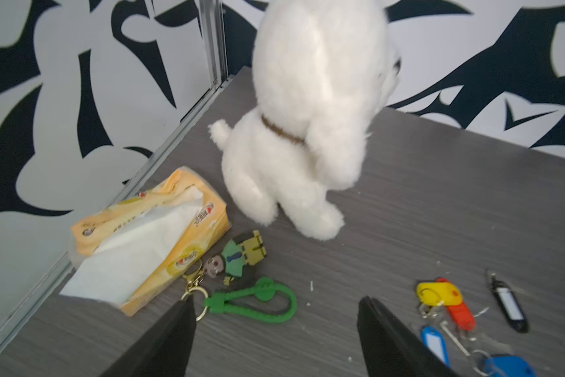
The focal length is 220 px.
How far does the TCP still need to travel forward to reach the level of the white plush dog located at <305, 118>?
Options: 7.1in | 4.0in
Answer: 4.0in
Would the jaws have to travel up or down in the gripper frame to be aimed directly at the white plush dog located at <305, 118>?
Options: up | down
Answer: up
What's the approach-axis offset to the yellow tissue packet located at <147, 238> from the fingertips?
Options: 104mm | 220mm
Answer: 104mm
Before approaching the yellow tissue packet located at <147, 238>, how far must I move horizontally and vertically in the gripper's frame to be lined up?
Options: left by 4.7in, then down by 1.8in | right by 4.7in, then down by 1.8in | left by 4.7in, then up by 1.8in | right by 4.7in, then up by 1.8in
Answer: left by 4.7in, then down by 1.8in
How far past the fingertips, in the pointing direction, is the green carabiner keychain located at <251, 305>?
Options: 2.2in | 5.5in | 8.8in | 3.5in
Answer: 3.5in
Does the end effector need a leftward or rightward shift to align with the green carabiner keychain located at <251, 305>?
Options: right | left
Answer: left
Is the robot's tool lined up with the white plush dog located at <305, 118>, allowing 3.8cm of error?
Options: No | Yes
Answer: No
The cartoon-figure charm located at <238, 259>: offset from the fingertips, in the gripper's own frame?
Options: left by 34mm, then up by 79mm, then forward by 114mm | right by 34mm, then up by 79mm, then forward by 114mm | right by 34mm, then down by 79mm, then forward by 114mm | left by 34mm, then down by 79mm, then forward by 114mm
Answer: left by 34mm, then down by 79mm, then forward by 114mm
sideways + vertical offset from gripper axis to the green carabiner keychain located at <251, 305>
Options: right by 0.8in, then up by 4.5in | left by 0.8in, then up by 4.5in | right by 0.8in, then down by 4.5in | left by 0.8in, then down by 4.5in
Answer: left by 0.8in, then down by 4.5in
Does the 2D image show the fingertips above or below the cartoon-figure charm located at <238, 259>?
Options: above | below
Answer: below
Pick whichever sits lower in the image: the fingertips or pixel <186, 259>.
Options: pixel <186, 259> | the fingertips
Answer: the fingertips
